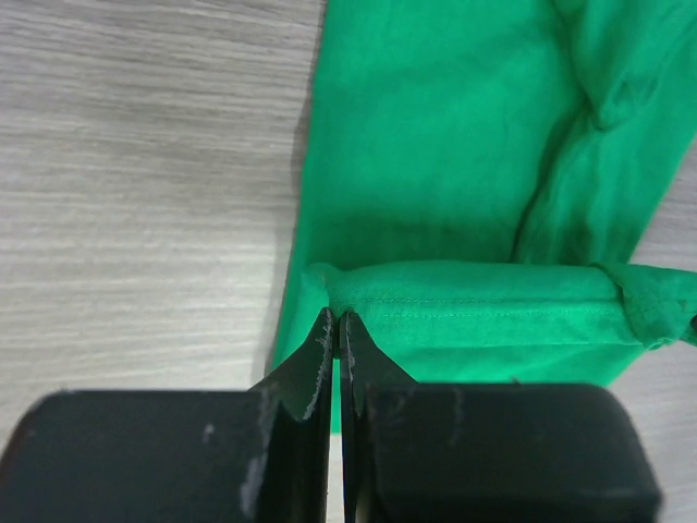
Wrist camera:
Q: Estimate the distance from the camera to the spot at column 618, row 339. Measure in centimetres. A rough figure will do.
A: 19 centimetres.
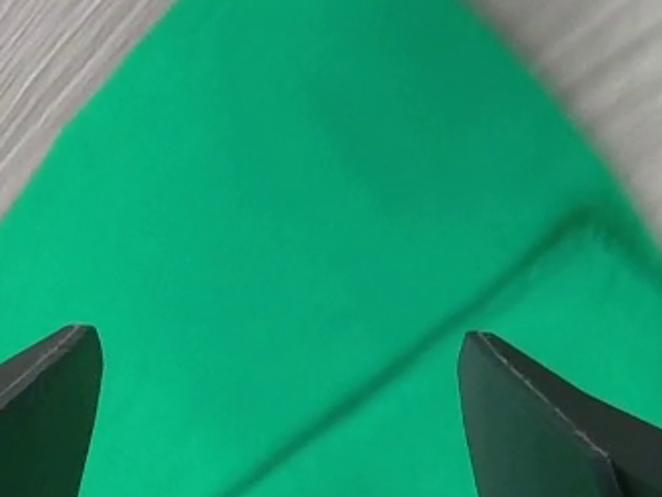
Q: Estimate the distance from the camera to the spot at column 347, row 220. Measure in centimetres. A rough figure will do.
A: 26 centimetres.
